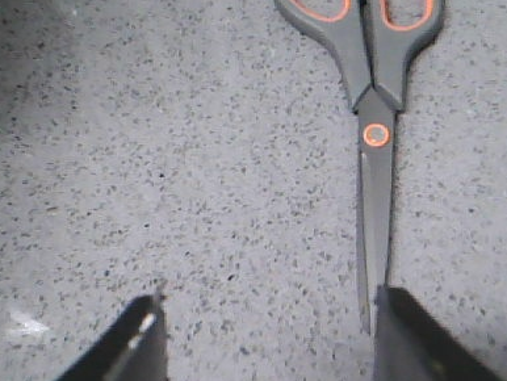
how far forward along the gripper's pointing direction is the scissors relative to the finger tips
Use a full sentence.
Answer: Only counting the approach direction, the scissors are forward of the fingertip plane by 195 mm.
can u tell if the scissors is left or right of gripper
Use a full sentence.
Answer: Relative to my fingers, the scissors are on my right.
